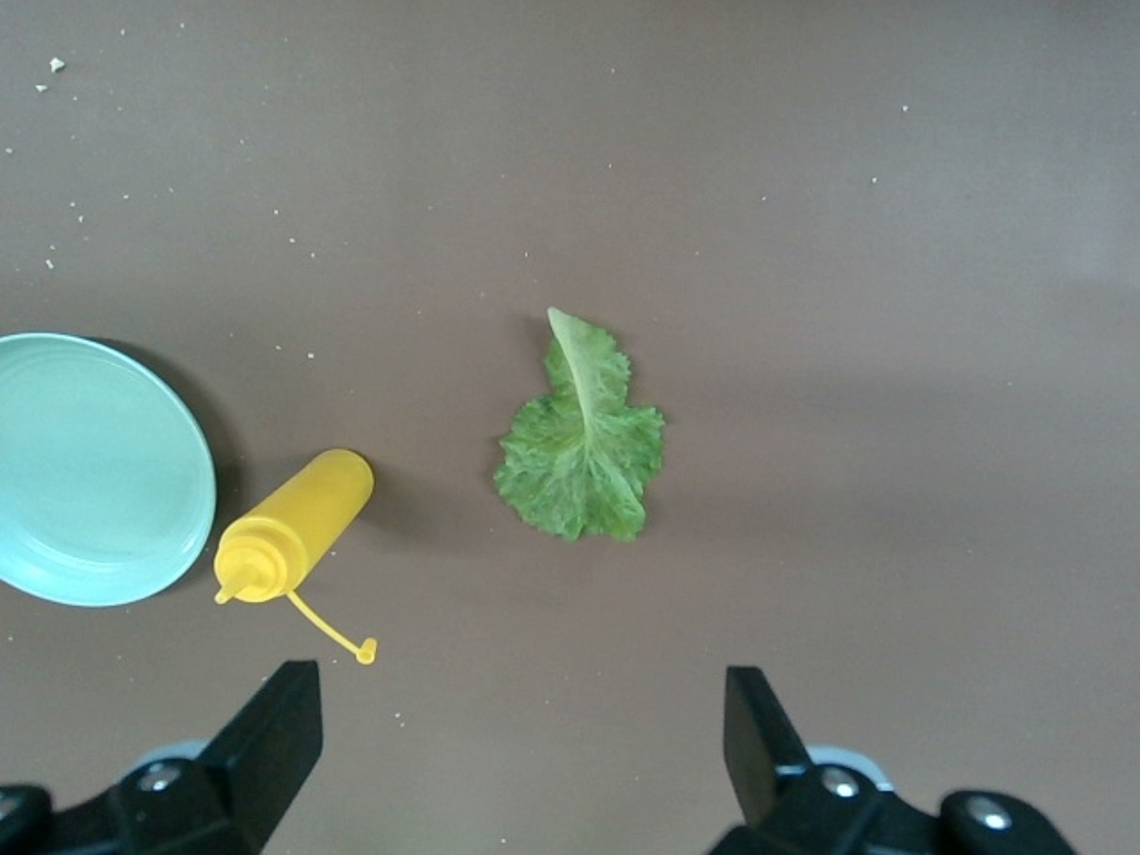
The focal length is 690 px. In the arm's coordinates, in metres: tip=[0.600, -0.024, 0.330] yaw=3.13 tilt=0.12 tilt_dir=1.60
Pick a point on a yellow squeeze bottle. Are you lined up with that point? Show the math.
Yellow squeeze bottle: at (271, 547)
Going straight down, the gripper lands at: (551, 406)
Offset right in the image ≈ -0.142 m
Offset up in the image ≈ -0.045 m
Image right, in the arm's axes = (cos(yaw), sin(yaw)) = (cos(3.13), sin(3.13)) = (-1.000, 0.012)
Image up, in the arm's axes = (-sin(yaw), cos(yaw)) = (-0.012, -1.000)
Move = offset right · image right + offset up · image up = -0.142 · (-1.000, 0.012) + (-0.045) · (-0.012, -1.000) = (0.143, 0.043) m
Goal = tip + move = (0.600, -0.024) + (0.143, 0.043) = (0.743, 0.019) m
Distance to move = √(0.143² + 0.043²) = 0.149 m
Lined up (within 0.02 m)? 0.149 ≥ 0.02, so no
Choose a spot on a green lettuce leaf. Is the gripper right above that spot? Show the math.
Green lettuce leaf: at (583, 453)
Going straight down, the gripper lands at: (551, 406)
Offset right in the image ≈ 0.022 m
Offset up in the image ≈ -0.031 m
Image right, in the arm's axes = (cos(yaw), sin(yaw)) = (cos(3.13), sin(3.13)) = (-1.000, 0.012)
Image up, in the arm's axes = (-sin(yaw), cos(yaw)) = (-0.012, -1.000)
Move = offset right · image right + offset up · image up = 0.022 · (-1.000, 0.012) + (-0.031) · (-0.012, -1.000) = (-0.022, 0.031) m
Goal = tip + move = (0.600, -0.024) + (-0.022, 0.031) = (0.578, 0.007) m
Distance to move = √((-0.022)² + 0.031²) = 0.038 m
Lined up (within 0.02 m)? 0.038 ≥ 0.02, so no
